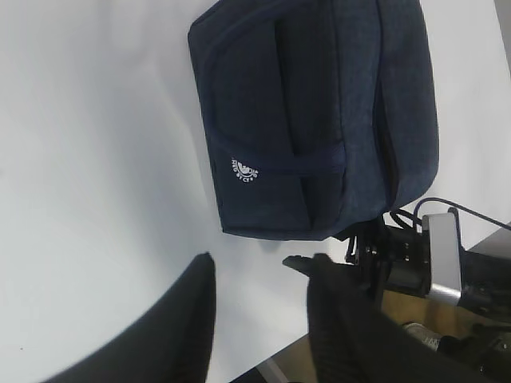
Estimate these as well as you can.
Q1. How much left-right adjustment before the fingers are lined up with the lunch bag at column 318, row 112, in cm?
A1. right 4.3

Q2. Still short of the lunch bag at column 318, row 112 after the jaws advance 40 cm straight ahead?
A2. no

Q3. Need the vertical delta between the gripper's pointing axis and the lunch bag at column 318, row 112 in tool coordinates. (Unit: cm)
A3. up 1.8

